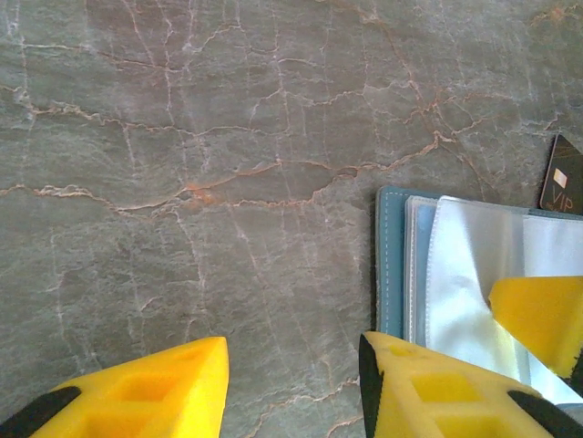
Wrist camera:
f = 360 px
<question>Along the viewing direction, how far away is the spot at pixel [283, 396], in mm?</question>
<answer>about 133 mm</answer>
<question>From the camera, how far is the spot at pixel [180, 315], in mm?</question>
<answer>about 123 mm</answer>
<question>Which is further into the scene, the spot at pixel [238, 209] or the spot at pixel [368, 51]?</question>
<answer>the spot at pixel [368, 51]</answer>
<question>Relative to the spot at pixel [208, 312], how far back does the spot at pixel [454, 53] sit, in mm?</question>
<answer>about 68 mm</answer>
